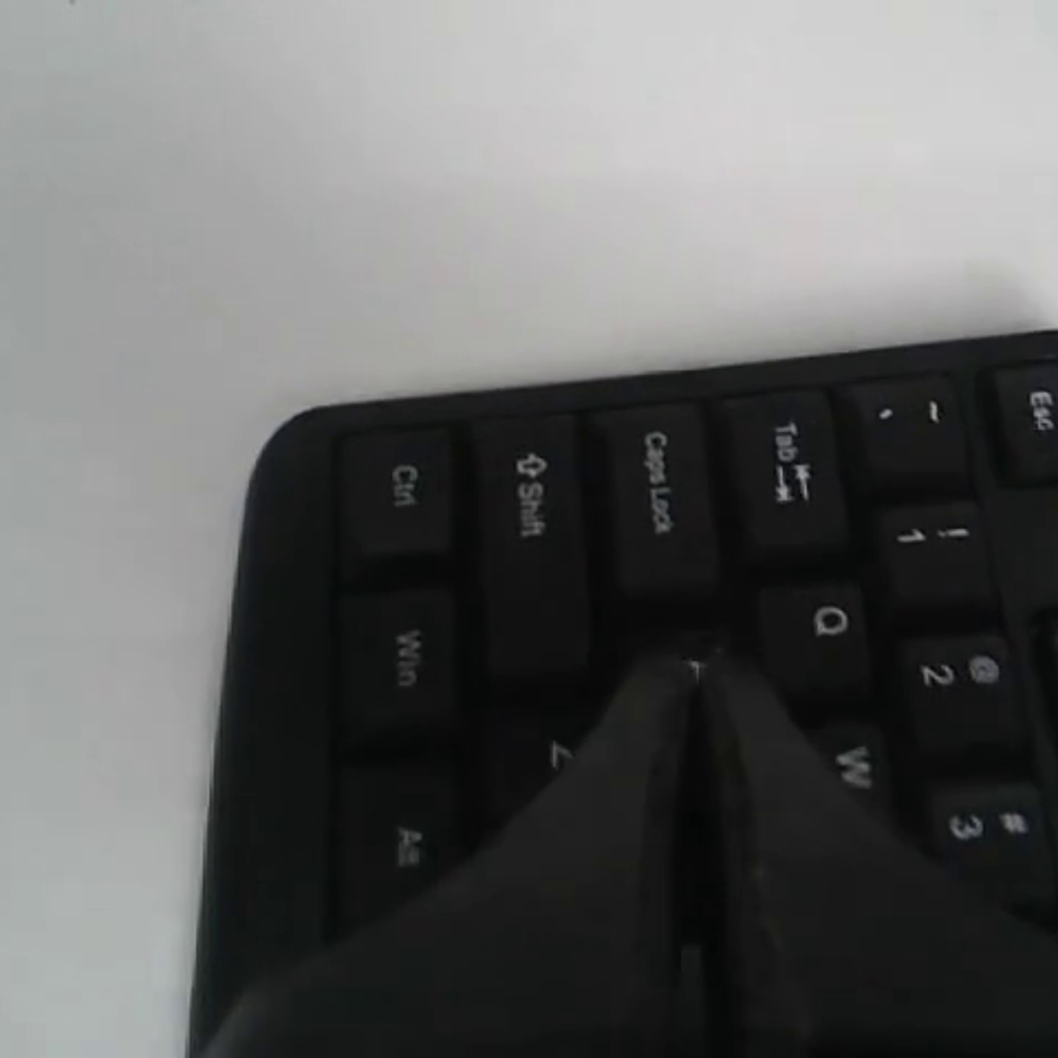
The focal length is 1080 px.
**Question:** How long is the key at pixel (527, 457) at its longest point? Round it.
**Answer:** 0.04 m.

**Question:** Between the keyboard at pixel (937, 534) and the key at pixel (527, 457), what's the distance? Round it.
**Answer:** 0.06 m.

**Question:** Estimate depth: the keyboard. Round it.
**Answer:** 0.15 m.

